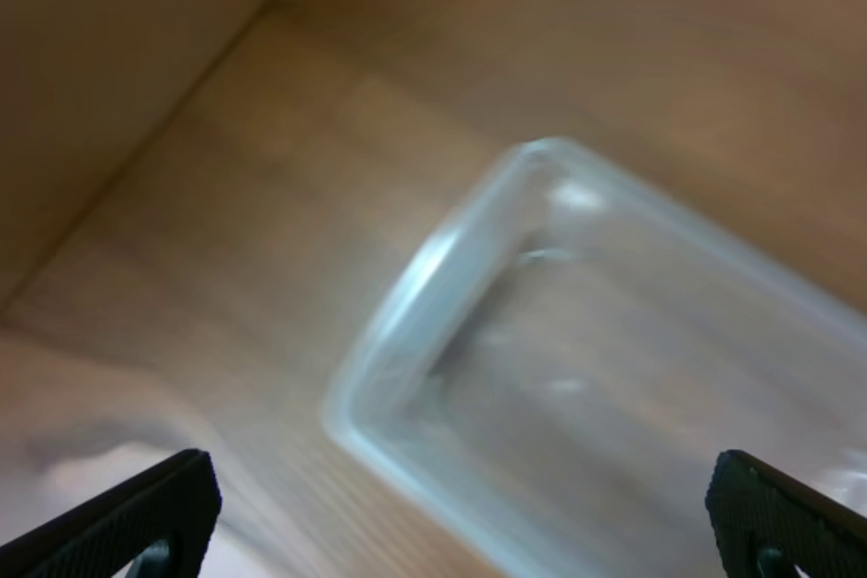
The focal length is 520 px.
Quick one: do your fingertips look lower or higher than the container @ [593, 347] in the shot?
lower
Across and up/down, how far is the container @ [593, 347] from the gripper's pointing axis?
right 8.3 cm and down 11.5 cm
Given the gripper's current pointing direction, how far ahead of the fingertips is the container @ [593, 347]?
22.5 cm
